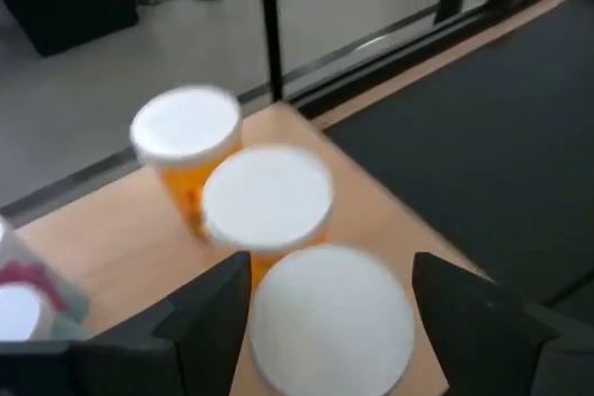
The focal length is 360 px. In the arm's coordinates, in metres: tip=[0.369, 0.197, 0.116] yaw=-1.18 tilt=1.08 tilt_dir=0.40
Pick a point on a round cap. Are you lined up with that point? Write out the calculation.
Round cap: pixel (266, 201)
Where the gripper would land if lowered straight down: (334, 267)
Offset right in the image ~ -0.021 m
Offset up in the image ~ 0.023 m
Image right, in the arm's axes = (cos(yaw), sin(yaw)) = (cos(-1.18), sin(-1.18)) = (0.381, -0.925)
Image up, in the arm's axes = (-sin(yaw), cos(yaw)) = (0.925, 0.381)
Move = offset right * image right + offset up * image up = -0.021 * (0.381, -0.925) + 0.023 * (0.925, 0.381) = (0.013, 0.028) m
Target = tip + move = (0.369, 0.197) + (0.013, 0.028) = (0.382, 0.225) m
Distance to move = sqrt(0.013**2 + 0.028**2) = 0.031 m
Lined up (within 0.02 m)? 0.031 >= 0.02, so no
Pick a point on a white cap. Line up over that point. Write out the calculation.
White cap: pixel (331, 311)
Where the gripper would land if lowered straight down: (334, 267)
Offset right in the image ~ -0.002 m
Offset up in the image ~ -0.019 m
Image right, in the arm's axes = (cos(yaw), sin(yaw)) = (cos(-1.18), sin(-1.18)) = (0.381, -0.925)
Image up, in the arm's axes = (-sin(yaw), cos(yaw)) = (0.925, 0.381)
Move = offset right * image right + offset up * image up = -0.002 * (0.381, -0.925) + (-0.019) * (0.925, 0.381) = (-0.018, -0.005) m
Target = tip + move = (0.369, 0.197) + (-0.018, -0.005) = (0.351, 0.192) m
Distance to move = sqrt((-0.018)**2 + (-0.005)**2) = 0.019 m
Lined up to begin with (within 0.02 m)? 0.019 < 0.02, so yes
